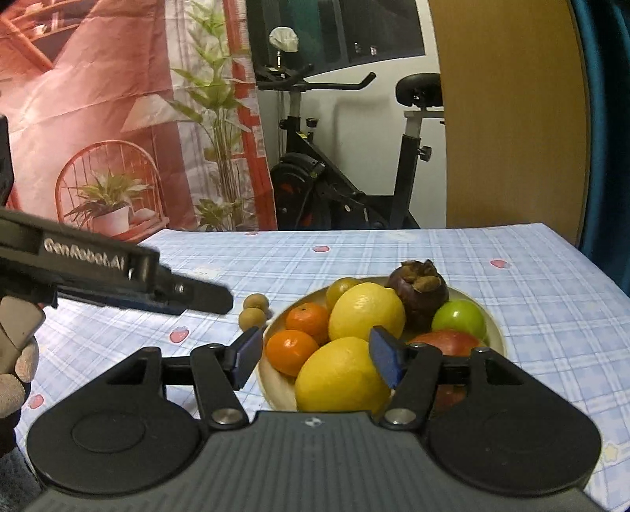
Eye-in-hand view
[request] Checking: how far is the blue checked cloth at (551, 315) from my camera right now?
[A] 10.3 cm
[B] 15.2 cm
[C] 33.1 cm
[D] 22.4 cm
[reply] D
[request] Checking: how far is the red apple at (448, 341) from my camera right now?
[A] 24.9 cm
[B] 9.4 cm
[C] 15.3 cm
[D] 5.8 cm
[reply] C
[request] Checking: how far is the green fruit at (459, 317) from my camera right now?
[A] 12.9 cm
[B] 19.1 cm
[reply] B
